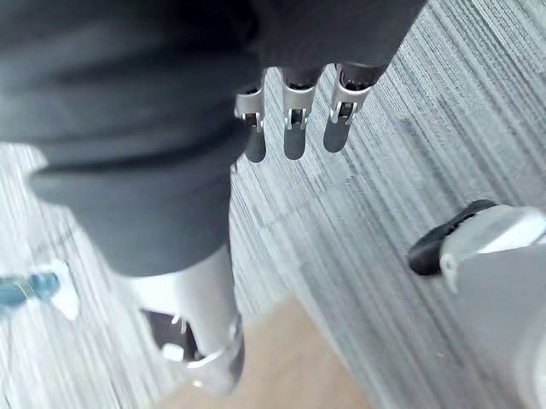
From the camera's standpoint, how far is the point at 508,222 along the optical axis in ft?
0.74

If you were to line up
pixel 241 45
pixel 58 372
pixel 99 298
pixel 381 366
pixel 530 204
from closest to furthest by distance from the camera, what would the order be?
pixel 241 45 < pixel 530 204 < pixel 381 366 < pixel 99 298 < pixel 58 372

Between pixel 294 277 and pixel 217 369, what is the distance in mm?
591

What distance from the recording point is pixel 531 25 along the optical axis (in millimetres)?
449

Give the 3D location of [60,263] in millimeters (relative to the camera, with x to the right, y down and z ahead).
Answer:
(-851, 208, 1066)

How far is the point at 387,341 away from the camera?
56.4cm

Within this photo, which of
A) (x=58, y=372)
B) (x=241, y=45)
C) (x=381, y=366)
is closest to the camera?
(x=241, y=45)

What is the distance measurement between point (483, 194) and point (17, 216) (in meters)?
1.73

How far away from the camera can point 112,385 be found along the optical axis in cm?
99.1

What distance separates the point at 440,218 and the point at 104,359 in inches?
48.32

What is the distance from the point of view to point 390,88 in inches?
21.72

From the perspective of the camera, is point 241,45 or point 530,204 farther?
point 530,204

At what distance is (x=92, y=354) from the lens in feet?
3.39

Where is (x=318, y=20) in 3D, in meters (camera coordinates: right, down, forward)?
(0.011, -0.041, 0.055)

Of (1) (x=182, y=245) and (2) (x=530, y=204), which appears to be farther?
(2) (x=530, y=204)

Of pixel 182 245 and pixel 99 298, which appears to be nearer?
pixel 182 245

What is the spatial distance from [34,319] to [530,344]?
1.71 m

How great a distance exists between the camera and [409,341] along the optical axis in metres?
0.55

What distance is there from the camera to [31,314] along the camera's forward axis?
1.23 metres

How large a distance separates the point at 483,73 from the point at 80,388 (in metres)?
1.69

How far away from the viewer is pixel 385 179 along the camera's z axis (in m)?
0.56

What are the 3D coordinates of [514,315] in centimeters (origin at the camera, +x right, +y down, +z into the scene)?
(18.0, 7.4, 18.4)

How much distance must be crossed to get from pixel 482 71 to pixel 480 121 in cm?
9.6
